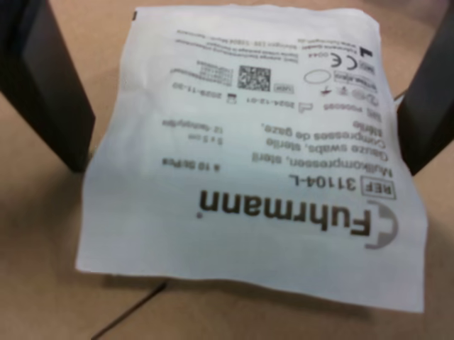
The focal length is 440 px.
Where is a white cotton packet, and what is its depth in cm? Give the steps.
Location: (246, 164)
Edge pixels: (109, 127), (403, 162)
Apparent span = sqrt((403 - 109)**2 + (162 - 127)**2) = 296 px
Real span ~ 6.8 cm
Distance = focal length * real span / apparent span = 440 * 6.8 / 296 = 10.1 cm
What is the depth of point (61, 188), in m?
0.120
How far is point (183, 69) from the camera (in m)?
0.108
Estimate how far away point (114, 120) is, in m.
0.100
